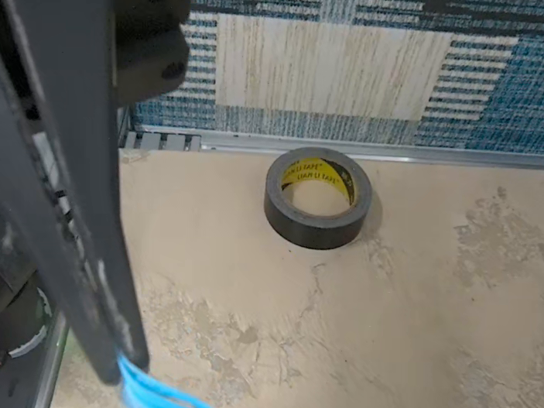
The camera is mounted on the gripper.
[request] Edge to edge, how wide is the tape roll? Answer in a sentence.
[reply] A grasp on the tape roll requires a jaw opening of about 10.6 cm.
